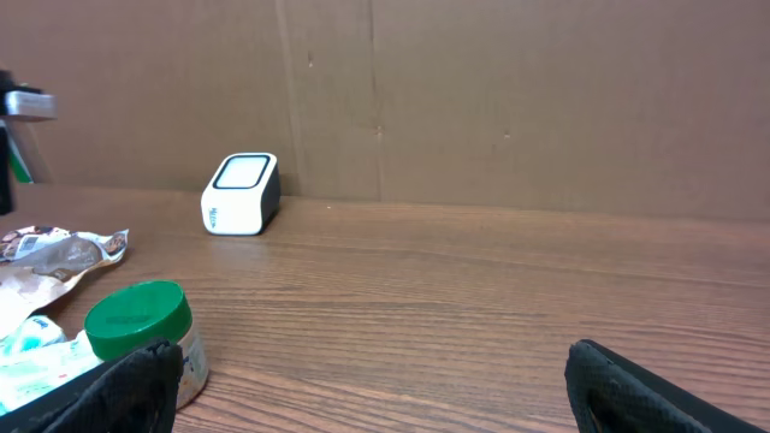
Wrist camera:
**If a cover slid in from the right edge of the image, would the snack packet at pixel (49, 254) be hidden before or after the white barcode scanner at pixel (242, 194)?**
After.

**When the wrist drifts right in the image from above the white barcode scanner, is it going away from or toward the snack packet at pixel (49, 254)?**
Away from.

